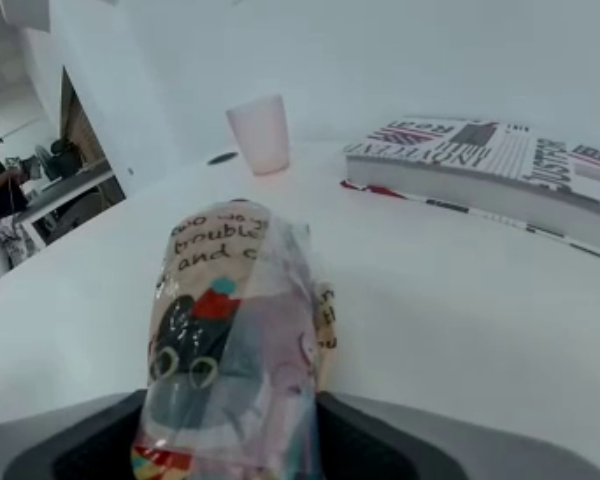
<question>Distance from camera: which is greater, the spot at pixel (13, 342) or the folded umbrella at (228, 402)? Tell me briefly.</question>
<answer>The spot at pixel (13, 342).</answer>
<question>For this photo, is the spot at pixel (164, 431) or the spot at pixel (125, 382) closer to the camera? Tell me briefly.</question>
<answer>The spot at pixel (164, 431), it seems.</answer>
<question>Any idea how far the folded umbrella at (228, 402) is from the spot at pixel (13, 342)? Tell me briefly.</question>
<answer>10.6 inches</answer>
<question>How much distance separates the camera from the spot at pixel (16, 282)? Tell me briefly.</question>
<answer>9.8 inches, roughly.</answer>
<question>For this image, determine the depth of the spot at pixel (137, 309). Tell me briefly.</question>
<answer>Its depth is about 6.7 inches.</answer>
